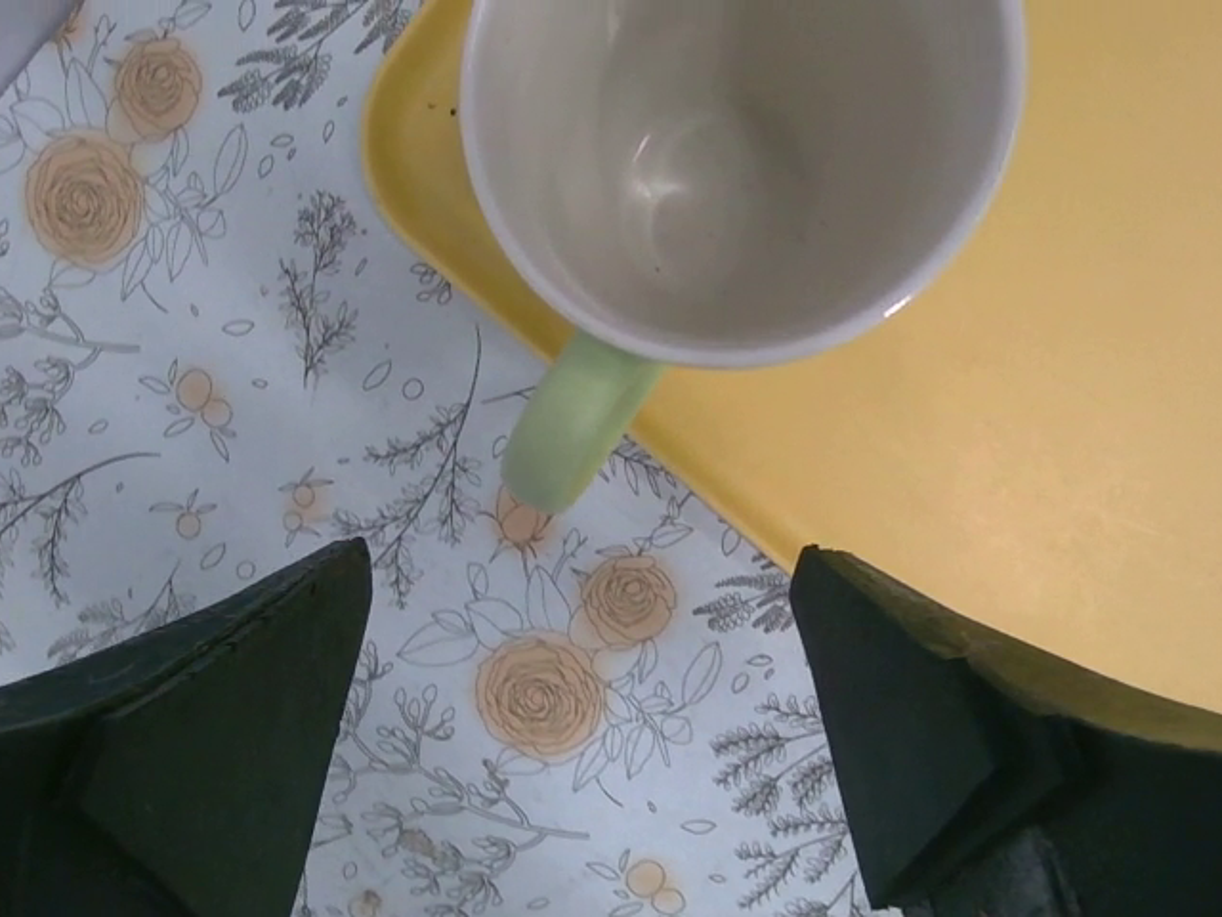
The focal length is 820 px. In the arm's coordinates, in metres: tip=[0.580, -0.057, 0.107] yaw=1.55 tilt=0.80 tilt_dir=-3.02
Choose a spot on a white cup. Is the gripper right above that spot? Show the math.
White cup: at (739, 151)
Where the gripper would land: (631, 508)
Offset right in the image ≈ 0.029 m
Offset up in the image ≈ 0.095 m
Image right, in the arm's axes = (cos(yaw), sin(yaw)) = (cos(1.55), sin(1.55)) = (0.021, 1.000)
Image up, in the arm's axes = (-sin(yaw), cos(yaw)) = (-1.000, 0.021)
Move = offset right × image right + offset up × image up = 0.029 × (0.021, 1.000) + 0.095 × (-1.000, 0.021) = (-0.094, 0.031) m
New position = tip + move = (0.580, -0.057) + (-0.094, 0.031) = (0.486, -0.026) m
Length of the move = √((-0.094)² + 0.031²) = 0.099 m
Lined up (within 0.02 m)? 0.099 ≥ 0.02, so no
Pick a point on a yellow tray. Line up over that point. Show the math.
Yellow tray: at (1093, 447)
Where the gripper would land: (631, 508)
Offset right in the image ≈ 0.122 m
Offset up in the image ≈ 0.019 m
Image right, in the arm's axes = (cos(yaw), sin(yaw)) = (cos(1.55), sin(1.55)) = (0.021, 1.000)
Image up, in the arm's axes = (-sin(yaw), cos(yaw)) = (-1.000, 0.021)
Move = offset right × image right + offset up × image up = 0.122 × (0.021, 1.000) + 0.019 × (-1.000, 0.021) = (-0.016, 0.122) m
New position = tip + move = (0.580, -0.057) + (-0.016, 0.122) = (0.564, 0.065) m
Length of the move = √((-0.016)² + 0.122²) = 0.123 m
Lined up before moving (within 0.02 m)? 0.123 ≥ 0.02, so no
